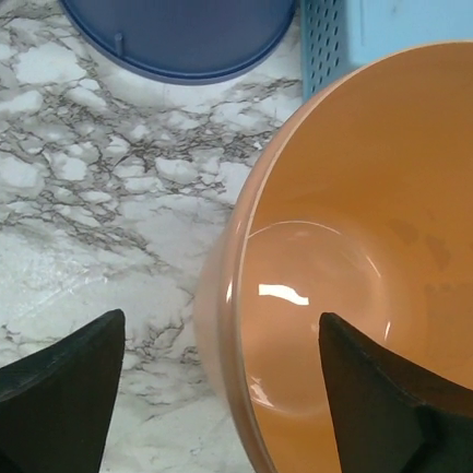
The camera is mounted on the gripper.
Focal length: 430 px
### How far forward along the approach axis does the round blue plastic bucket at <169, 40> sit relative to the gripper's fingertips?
29.9 centimetres

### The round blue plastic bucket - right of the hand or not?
no

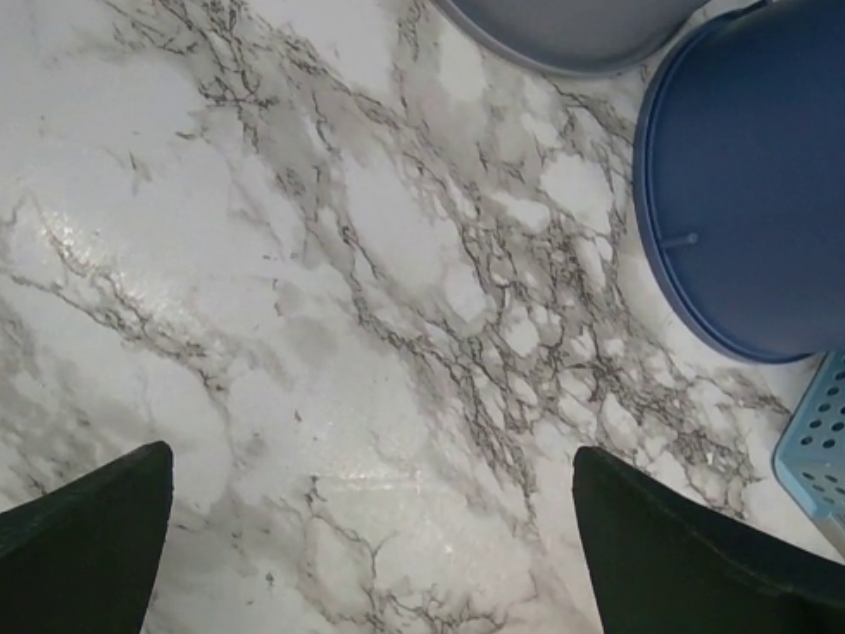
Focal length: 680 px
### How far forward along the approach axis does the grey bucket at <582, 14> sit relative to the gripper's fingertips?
29.3 centimetres

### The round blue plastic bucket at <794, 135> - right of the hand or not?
yes

